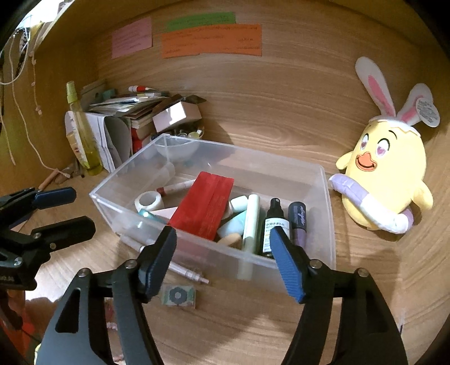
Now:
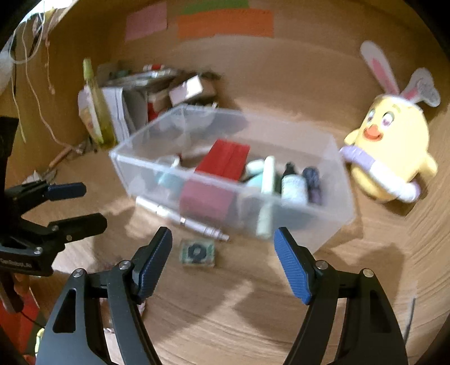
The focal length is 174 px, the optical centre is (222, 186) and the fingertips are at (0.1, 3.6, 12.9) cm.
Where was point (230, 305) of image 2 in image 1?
[210, 343]
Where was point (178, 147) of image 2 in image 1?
[162, 178]
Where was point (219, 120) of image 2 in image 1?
[203, 149]
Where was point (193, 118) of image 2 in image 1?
[176, 147]
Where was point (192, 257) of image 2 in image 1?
[173, 301]
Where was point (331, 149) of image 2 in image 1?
[320, 181]
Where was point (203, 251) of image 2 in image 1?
[183, 296]
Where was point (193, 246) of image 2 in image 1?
[174, 289]
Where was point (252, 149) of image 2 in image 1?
[237, 181]
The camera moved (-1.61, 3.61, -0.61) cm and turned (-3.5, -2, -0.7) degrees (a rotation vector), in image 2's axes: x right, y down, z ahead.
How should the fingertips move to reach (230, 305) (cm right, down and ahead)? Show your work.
In image 1: (210, 343)
Lens distortion: too large to triangulate
Depth ≈ 13.1 cm
Right of the camera ≈ 0.7 cm
Down from the camera ≈ 10.8 cm
Offset = (right, down, depth) − fingertips = (0.7, 10.8, 13.1) − (0.1, 3.6, 12.9) = (0.6, 7.2, 0.2) cm
Is that point where the fingertips would close? no
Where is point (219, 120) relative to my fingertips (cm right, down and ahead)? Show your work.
In image 1: (203, 149)
Lens distortion: too large to triangulate
Depth ≈ 26.8 cm
Right of the camera ≈ -0.5 cm
Down from the camera ≈ -10.7 cm
Offset = (right, down, depth) − fingertips = (-0.5, -10.7, 26.8) − (0.1, 3.6, 12.9) = (-0.6, -14.3, 13.9) cm
Is that point where the fingertips would close? no
